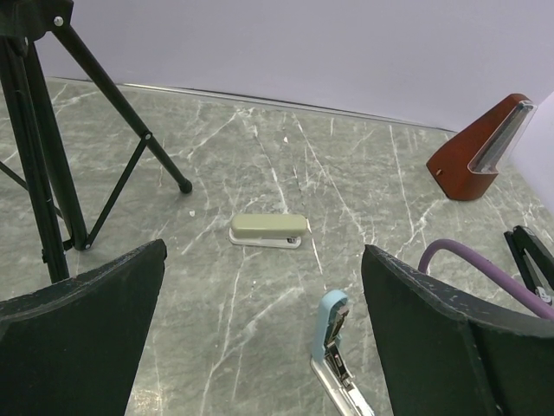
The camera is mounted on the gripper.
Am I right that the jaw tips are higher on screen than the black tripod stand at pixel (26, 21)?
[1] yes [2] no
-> 2
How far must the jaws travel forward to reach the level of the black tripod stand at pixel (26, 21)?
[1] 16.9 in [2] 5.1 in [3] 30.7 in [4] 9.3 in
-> 2
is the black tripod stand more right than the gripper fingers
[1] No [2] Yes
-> 1
